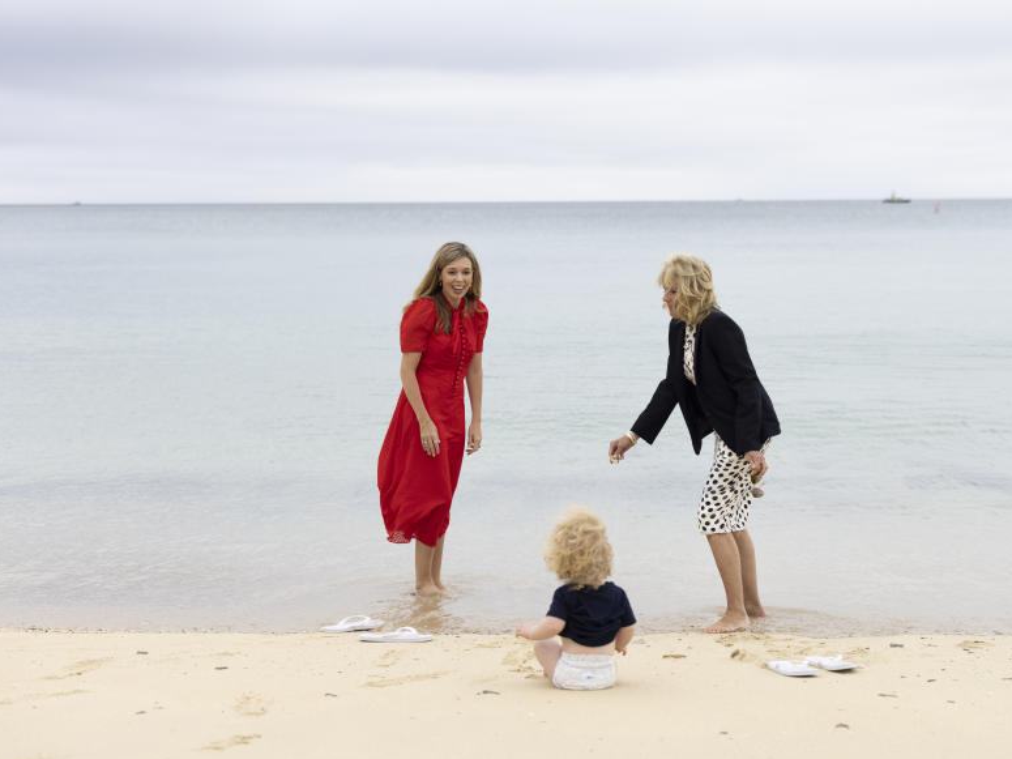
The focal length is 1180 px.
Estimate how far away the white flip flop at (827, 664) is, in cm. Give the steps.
Edges: (805, 662), (857, 664)
Real size ≈ 21.0 cm
Size in pixels = √((857 − 805)² + (664 − 662)²) = 52 px
Distance = focal length × real size ÷ size in pixels = 1180 × 21.0 ÷ 52 = 476.5 cm
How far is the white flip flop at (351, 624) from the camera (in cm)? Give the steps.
Edges: (319, 628), (382, 623)
Real size ≈ 31.1 cm
Size in pixels = √((382 − 319)² + (628 − 623)²) = 63 px
Distance = focal length × real size ÷ size in pixels = 1180 × 31.1 ÷ 63 = 582.5 cm
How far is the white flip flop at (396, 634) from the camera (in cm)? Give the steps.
Edges: (359, 635), (432, 635)
Real size ≈ 33.8 cm
Size in pixels = 432 − 359 = 73 px
Distance = focal length × real size ÷ size in pixels = 1180 × 33.8 ÷ 73 = 546.4 cm
